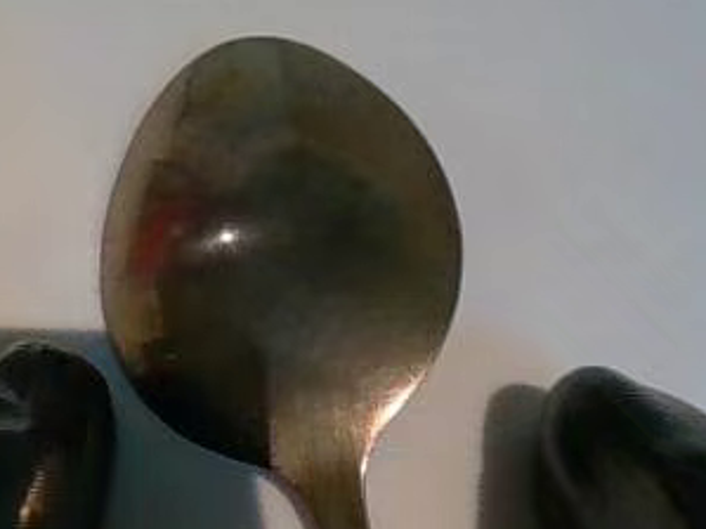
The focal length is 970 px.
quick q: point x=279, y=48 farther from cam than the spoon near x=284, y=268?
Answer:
Yes.
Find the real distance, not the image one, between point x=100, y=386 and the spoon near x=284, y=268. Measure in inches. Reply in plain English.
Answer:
Estimated: 1.0 inches.
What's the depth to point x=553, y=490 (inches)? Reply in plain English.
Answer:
3.9 inches.
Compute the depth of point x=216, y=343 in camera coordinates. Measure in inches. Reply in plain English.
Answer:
4.2 inches or so.
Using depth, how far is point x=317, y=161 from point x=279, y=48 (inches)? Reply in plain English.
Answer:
About 0.9 inches apart.
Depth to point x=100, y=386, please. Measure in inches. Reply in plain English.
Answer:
About 3.9 inches.
